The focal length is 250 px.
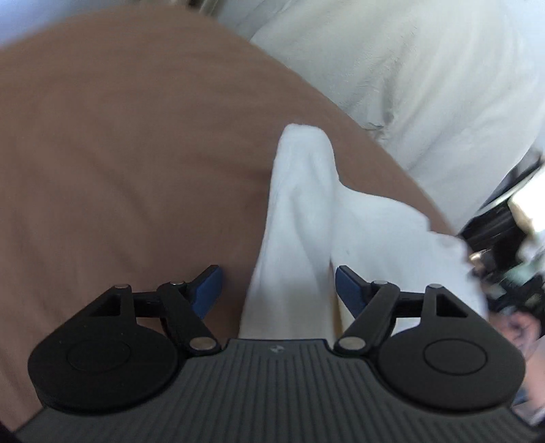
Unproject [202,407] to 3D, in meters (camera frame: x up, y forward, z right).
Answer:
(-0.039, 0.040, -0.015)

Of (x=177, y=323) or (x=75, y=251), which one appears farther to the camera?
(x=75, y=251)

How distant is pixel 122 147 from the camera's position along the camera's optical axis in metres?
0.156

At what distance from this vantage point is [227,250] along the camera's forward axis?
6.65 inches

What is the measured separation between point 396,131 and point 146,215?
577 mm

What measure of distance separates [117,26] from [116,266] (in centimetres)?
31.0

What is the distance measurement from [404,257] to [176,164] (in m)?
0.216

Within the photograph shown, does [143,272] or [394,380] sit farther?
[143,272]

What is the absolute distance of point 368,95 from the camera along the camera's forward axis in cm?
53.2

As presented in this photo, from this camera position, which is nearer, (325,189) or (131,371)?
(131,371)

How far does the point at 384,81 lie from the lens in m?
0.499

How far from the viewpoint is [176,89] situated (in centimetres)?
21.4

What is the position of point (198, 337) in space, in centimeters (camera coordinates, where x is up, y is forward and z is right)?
(-3.4, 6.5, -2.2)

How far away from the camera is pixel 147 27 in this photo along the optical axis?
24.3 cm

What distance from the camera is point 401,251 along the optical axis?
8.85 inches

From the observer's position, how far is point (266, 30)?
1.764 feet

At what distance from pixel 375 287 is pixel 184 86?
0.787 feet

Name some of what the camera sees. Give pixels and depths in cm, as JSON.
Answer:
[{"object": "tan bed sheet", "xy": [119, 153], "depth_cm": 15.3}]
